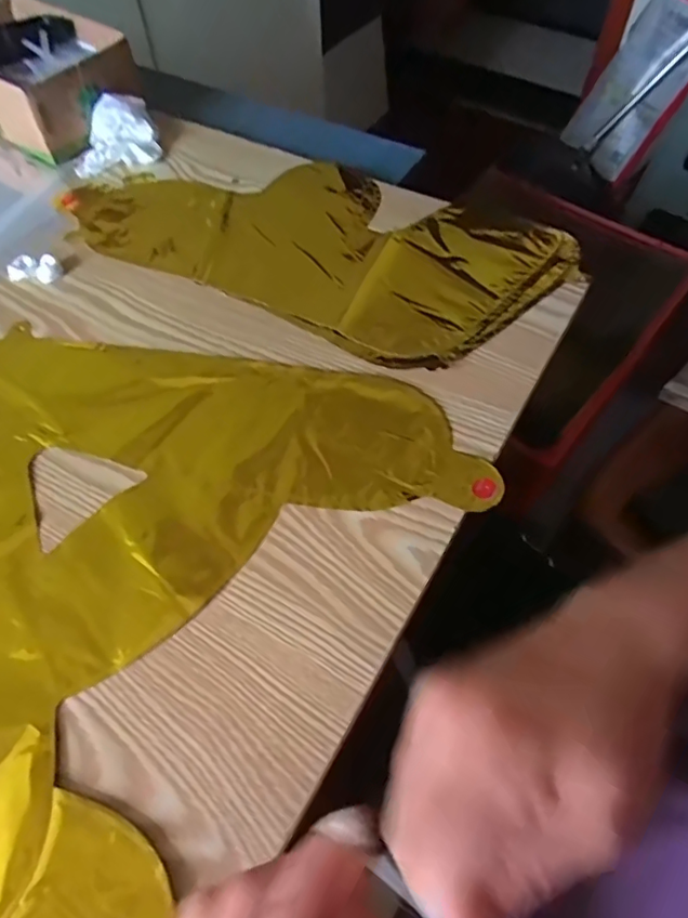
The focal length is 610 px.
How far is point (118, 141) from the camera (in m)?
0.561
